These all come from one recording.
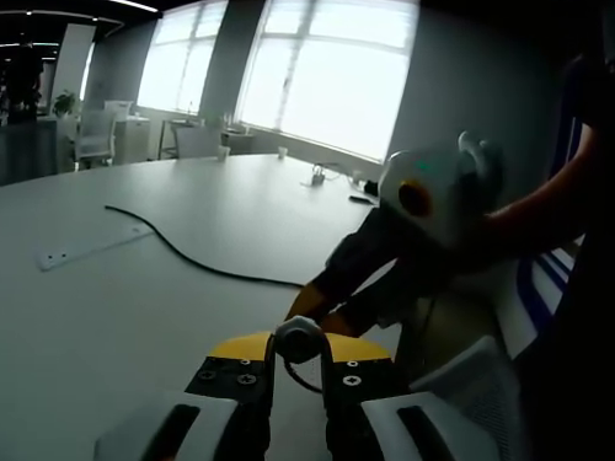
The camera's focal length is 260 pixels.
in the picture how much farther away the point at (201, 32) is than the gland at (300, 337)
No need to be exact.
2.8m.
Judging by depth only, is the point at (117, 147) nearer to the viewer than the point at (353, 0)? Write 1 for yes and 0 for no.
0
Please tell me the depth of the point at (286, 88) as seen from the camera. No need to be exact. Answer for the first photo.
2.7m.
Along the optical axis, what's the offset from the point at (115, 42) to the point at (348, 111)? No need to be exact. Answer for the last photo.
-1.3m.
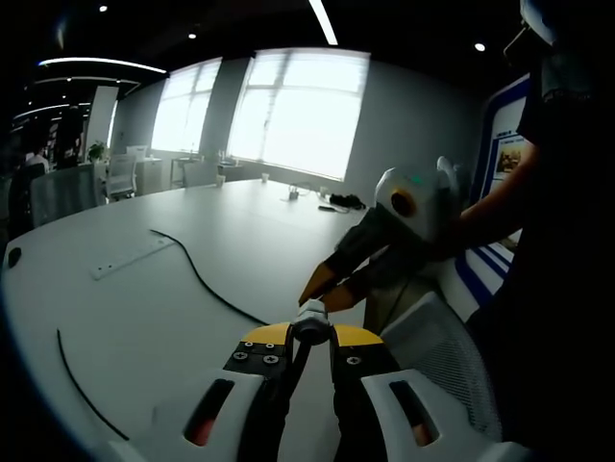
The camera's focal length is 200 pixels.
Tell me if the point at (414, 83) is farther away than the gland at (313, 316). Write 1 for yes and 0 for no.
1
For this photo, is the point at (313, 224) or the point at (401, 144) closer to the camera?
The point at (313, 224).
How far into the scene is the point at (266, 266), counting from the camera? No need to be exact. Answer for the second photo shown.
0.6m.
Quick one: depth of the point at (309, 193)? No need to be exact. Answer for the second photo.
1.9m.
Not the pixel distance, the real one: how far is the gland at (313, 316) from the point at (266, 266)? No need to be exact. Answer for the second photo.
0.5m.
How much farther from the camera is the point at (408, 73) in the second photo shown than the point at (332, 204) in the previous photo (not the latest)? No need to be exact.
0.6m.
